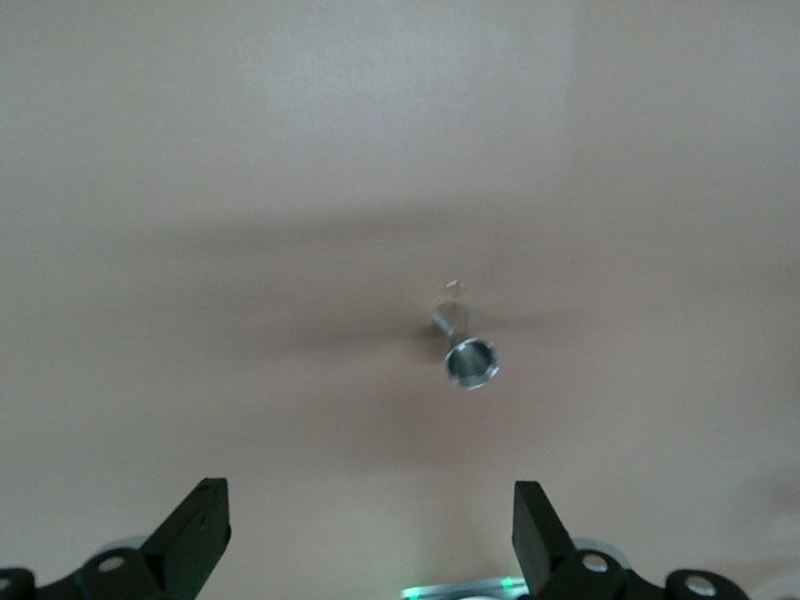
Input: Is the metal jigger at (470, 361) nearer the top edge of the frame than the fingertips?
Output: Yes
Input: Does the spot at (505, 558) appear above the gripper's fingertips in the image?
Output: No
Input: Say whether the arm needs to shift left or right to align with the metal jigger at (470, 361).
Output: Right
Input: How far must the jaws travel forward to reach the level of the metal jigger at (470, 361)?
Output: 0.28 metres
